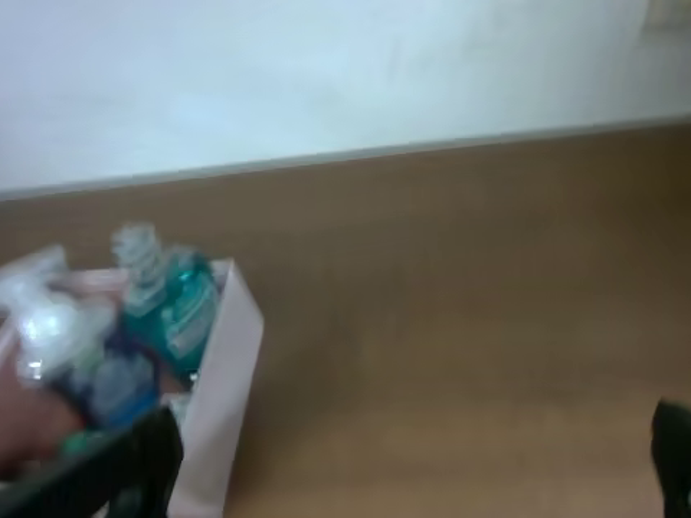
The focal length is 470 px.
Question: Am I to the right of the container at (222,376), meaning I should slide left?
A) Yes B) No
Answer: A

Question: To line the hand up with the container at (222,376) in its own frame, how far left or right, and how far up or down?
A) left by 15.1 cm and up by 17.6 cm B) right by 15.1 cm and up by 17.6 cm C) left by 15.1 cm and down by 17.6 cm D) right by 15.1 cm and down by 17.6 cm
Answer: C

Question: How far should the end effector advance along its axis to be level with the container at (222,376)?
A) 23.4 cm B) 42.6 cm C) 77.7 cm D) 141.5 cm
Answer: A

